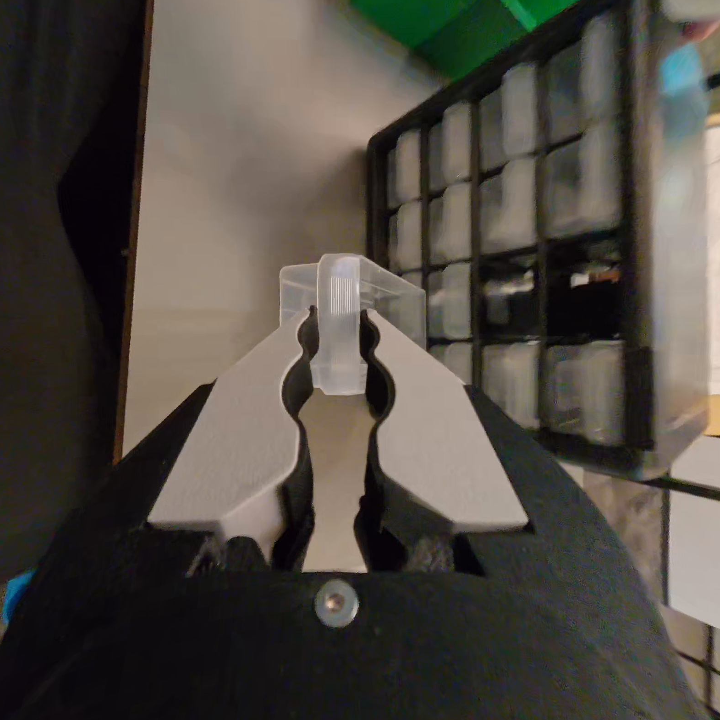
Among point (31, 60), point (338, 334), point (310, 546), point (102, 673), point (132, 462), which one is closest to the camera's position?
point (102, 673)

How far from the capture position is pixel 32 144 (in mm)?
194

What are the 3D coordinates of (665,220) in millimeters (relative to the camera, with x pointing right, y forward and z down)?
(156, 199, -73)

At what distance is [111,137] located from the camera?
22.1 centimetres

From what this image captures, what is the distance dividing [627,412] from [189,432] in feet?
0.696

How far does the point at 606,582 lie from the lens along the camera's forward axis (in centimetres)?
5.9

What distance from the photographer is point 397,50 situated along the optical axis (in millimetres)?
373

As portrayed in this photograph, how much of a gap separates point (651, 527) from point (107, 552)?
15.815 ft

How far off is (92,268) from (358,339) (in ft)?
0.623

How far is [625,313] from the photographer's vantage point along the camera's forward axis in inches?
7.81

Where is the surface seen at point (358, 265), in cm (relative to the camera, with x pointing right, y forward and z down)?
(-0.2, 13.9, -3.6)

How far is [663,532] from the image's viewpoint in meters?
3.943

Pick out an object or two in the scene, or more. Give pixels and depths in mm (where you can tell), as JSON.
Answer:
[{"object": "black cabinet", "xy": [643, 212], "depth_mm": 192}, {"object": "clear drawer", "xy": [395, 294]}]

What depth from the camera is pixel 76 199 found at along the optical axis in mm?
210

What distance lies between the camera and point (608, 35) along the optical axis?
20.1cm

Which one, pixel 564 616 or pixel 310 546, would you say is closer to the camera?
pixel 564 616

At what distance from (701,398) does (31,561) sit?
464 millimetres

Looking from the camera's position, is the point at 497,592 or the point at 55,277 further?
the point at 55,277
